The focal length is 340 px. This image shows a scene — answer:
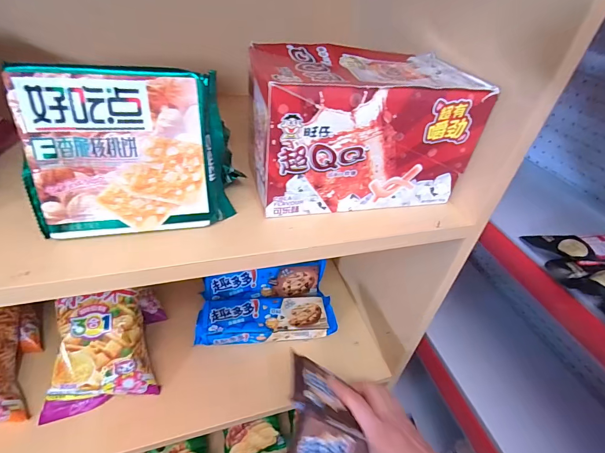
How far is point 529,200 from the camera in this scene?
0.661m

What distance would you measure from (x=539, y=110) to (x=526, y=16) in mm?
78

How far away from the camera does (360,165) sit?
0.309 meters

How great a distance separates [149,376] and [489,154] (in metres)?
0.509

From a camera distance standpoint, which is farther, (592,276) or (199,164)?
(592,276)

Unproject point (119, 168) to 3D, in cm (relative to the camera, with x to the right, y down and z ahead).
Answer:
(-14.0, -4.4, 26.2)

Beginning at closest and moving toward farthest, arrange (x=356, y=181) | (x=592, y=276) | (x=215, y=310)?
(x=356, y=181)
(x=592, y=276)
(x=215, y=310)

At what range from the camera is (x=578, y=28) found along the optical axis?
0.241 m

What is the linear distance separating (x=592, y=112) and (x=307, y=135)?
672 mm

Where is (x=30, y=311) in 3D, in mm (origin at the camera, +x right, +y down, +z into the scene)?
(-421, 132, 530)

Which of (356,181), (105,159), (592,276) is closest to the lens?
(105,159)

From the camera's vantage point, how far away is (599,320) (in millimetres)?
402

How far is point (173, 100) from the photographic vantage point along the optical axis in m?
0.257

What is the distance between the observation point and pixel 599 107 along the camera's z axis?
0.628 metres

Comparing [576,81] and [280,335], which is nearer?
[280,335]

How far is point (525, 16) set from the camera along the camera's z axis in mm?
282

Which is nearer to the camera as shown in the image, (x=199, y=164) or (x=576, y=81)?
(x=199, y=164)

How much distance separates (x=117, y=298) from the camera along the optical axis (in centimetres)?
47.3

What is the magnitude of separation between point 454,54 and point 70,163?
365 mm

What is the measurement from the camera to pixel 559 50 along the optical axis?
0.255 m

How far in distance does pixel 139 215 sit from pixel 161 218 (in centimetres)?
1.7

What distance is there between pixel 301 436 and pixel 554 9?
0.439m

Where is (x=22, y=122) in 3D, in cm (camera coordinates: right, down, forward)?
(-19.1, -7.1, 23.6)
